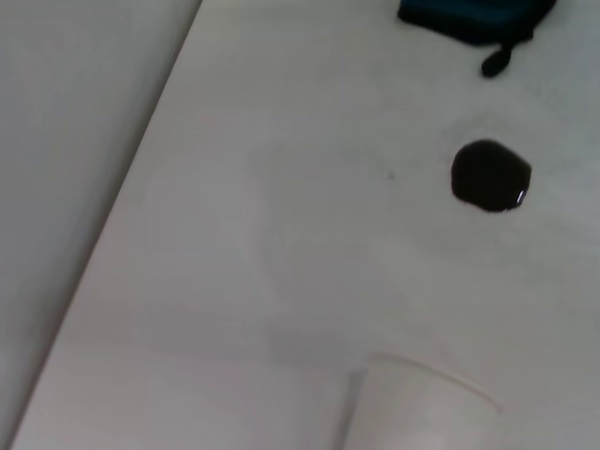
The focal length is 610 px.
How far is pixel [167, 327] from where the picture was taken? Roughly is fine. 18 in
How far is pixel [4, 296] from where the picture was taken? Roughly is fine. 17 in
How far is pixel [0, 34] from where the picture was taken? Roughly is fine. 16 in
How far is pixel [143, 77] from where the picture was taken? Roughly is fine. 22 in
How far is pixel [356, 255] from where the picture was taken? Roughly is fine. 17 in
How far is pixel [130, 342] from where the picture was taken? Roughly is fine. 18 in
